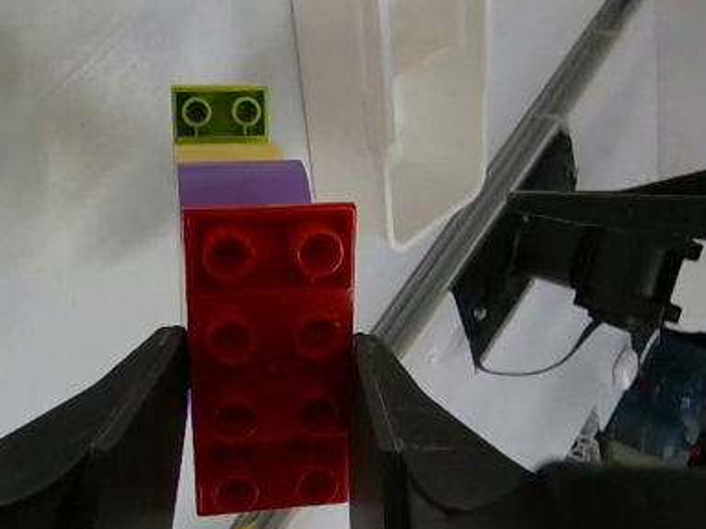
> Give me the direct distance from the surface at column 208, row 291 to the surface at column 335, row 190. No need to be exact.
11 in.
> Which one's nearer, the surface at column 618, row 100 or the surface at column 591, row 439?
The surface at column 618, row 100.
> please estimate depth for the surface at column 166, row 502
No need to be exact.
5 in.
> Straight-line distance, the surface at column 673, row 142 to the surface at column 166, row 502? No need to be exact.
34 in.
